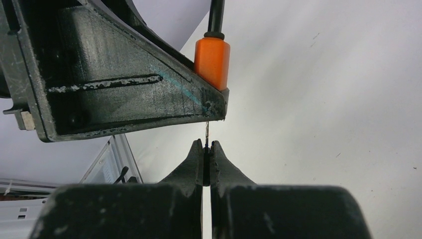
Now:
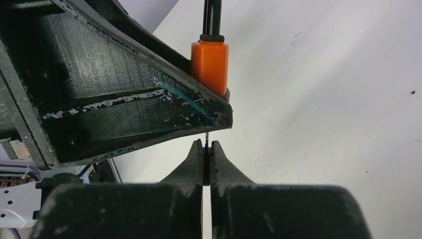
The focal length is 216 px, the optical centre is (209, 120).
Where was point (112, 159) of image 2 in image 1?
[140, 176]
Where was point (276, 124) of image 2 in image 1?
[303, 125]
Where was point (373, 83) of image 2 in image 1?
[408, 71]
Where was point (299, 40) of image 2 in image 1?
[319, 41]
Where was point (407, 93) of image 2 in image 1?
out of view
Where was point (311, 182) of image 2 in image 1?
[348, 184]
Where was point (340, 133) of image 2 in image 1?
[375, 128]
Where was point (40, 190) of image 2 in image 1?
hidden
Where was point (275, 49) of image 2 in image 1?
[294, 53]
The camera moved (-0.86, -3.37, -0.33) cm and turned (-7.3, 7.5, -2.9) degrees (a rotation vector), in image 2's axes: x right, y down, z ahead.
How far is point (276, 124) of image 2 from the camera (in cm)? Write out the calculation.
Match in image 1: (303, 125)
Lens distortion: small
Corrected for the turn = (303, 125) rotated by (7.3, -7.5, 2.9) degrees = (272, 102)
Shift in y = 102 − 124 = -22 px
Pixels from centre = 102 − 120 = -18 px
Depth = (focal length × move down − pixels from centre × move ahead) / shift = (216 × (-3.37) − (-18) × (-0.33)) / (-22) = (-727.92 − 5.94) / (-22) = -733.86 / (-22) = 33.4 cm
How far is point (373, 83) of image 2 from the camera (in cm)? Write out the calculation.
Match in image 1: (408, 71)
Lens distortion: small
Corrected for the turn = (408, 71) rotated by (7.3, -7.5, 2.9) degrees = (369, 57)
Shift in y = 57 − 83 = -26 px
Pixels from centre = 57 − 120 = -63 px
Depth = (focal length × move down − pixels from centre × move ahead) / shift = (216 × (-3.37) − (-63) × (-0.33)) / (-26) = (-727.92 − 20.79) / (-26) = -748.71 / (-26) = 28.8 cm
